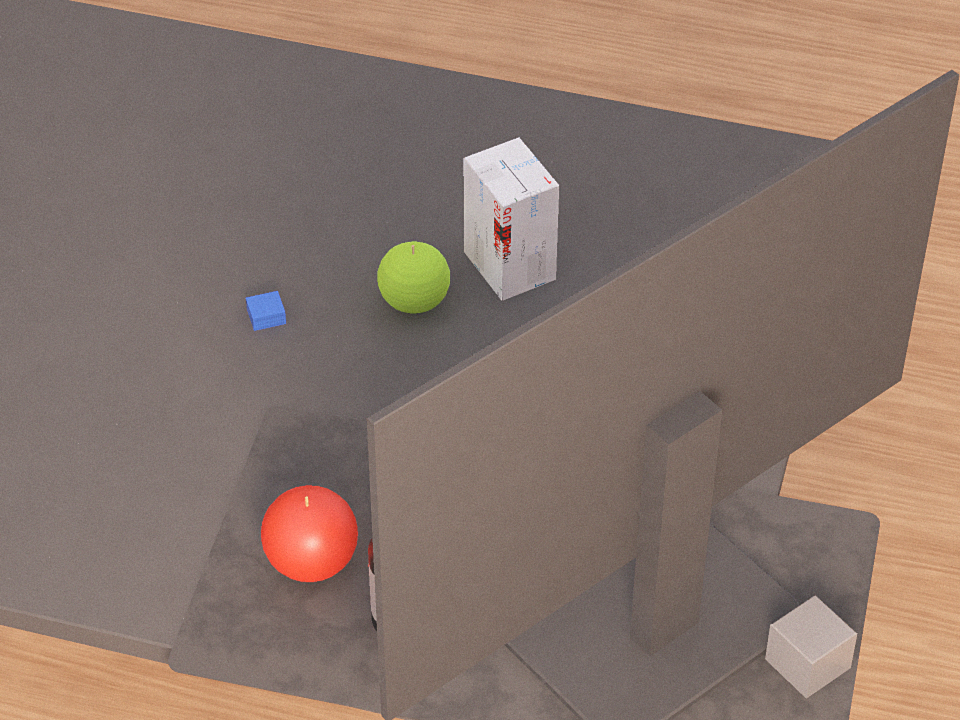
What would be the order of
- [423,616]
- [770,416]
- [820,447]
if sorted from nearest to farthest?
1. [423,616]
2. [770,416]
3. [820,447]

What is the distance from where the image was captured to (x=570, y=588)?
1.925 m

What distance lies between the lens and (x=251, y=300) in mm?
2304

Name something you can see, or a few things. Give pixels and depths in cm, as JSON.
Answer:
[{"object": "block", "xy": [265, 310], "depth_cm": 229.5}, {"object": "cube", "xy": [810, 646], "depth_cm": 198.9}]

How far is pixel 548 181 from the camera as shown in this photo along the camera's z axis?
2.257 m

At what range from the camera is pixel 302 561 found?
2.048 m

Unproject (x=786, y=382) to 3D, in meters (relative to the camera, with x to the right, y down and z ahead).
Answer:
(0.246, 0.018, 1.959)

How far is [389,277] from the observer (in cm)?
227.7

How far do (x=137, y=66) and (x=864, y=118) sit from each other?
1.355 meters

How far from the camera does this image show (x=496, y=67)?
3629 mm

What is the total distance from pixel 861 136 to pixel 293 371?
67.0cm

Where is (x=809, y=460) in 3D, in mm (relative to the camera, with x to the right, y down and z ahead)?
(420, 128, 3111)

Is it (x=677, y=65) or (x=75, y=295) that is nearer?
(x=75, y=295)

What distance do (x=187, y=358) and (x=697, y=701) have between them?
0.595 m

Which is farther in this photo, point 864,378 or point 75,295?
point 75,295

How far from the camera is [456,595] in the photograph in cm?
181.3

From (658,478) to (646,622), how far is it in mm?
184

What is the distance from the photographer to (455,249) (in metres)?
2.373
